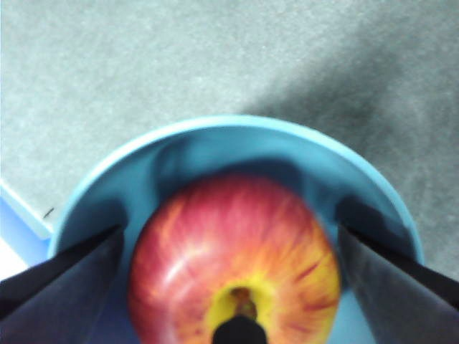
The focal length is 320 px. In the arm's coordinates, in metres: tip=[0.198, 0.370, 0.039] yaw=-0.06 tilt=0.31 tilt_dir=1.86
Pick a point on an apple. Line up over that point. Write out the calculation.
Apple: at (234, 245)
Where the gripper would land: (234, 233)
Error right in the picture ≈ 0.005 m
Error up in the picture ≈ 0.008 m, ignoring height (the point only appears below the landing spot because of the viewpoint)
Picture right, in the arm's axes = (cos(yaw), sin(yaw)) = (cos(-0.06), sin(-0.06)) = (0.998, -0.060)
Picture up, in the arm's axes = (-sin(yaw), cos(yaw)) = (0.060, 0.998)
Move = error right · picture right + error up · picture up = 0.005 · (0.998, -0.060) + 0.008 · (0.060, 0.998) = (0.005, 0.008) m
Goal = tip + move = (0.198, 0.370) + (0.005, 0.008) = (0.203, 0.378) m
Length of the move = √(0.005² + 0.008²) = 0.009 m
Already lined up (within 0.02 m)? 0.009 < 0.02, so yes
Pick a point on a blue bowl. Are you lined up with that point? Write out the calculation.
Blue bowl: at (126, 186)
Where the gripper would land: (234, 233)
Error right in the picture ≈ -0.039 m
Error up in the picture ≈ 0.021 m
Picture right, in the arm's axes = (cos(yaw), sin(yaw)) = (cos(-0.06), sin(-0.06)) = (0.998, -0.060)
Picture up, in the arm's axes = (-sin(yaw), cos(yaw)) = (0.060, 0.998)
Move = error right · picture right + error up · picture up = -0.039 · (0.998, -0.060) + 0.021 · (0.060, 0.998) = (-0.038, 0.023) m
Goal = tip + move = (0.198, 0.370) + (-0.038, 0.023) = (0.160, 0.393) m
Length of the move = √((-0.038)² + 0.023²) = 0.044 m
Lined up (within 0.02 m)? 0.044 ≥ 0.02, so no
